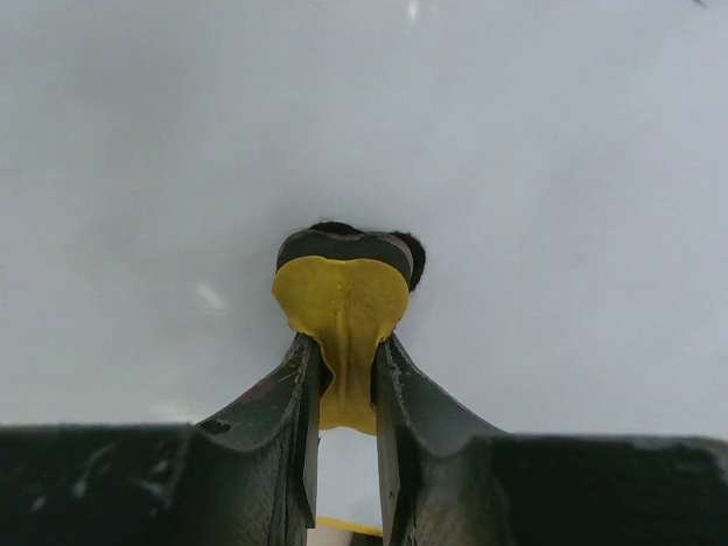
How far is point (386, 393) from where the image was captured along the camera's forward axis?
0.098m

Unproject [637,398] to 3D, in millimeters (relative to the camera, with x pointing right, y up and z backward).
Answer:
(111, -51, -184)

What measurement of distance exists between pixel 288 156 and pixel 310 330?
49mm

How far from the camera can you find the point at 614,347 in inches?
6.60

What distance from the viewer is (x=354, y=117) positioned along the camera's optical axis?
0.123 m

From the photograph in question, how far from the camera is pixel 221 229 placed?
139 mm

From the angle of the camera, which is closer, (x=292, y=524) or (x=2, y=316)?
(x=292, y=524)

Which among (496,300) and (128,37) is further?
(496,300)

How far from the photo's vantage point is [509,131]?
0.124m

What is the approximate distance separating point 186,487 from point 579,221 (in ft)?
0.441

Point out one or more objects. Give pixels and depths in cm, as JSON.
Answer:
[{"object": "yellow eraser", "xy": [341, 289], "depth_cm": 11.8}]

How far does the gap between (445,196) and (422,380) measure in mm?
58

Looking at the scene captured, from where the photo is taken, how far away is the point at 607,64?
113 mm

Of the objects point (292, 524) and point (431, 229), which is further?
point (431, 229)

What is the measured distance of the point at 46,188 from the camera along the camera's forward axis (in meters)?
0.130

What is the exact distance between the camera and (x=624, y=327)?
0.532 feet

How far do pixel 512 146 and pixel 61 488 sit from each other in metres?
0.124

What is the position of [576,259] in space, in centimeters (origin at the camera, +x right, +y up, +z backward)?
(6.8, 0.4, -14.6)
